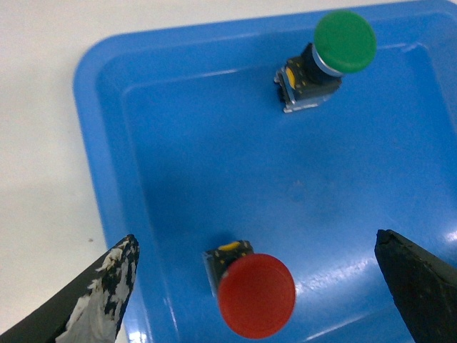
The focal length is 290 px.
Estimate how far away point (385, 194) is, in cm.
24.4
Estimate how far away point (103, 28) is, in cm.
21.6
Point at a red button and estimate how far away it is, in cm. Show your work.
Position in the image: (256, 294)
Opposite edges: (218, 296), (296, 296)
Size in pixels = 296 - 218 = 78 px
Real size ~ 3.8 cm
Depth = focal length * real size / size in pixels = 290 * 3.8 / 78 = 14.1 cm
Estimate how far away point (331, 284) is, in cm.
22.3
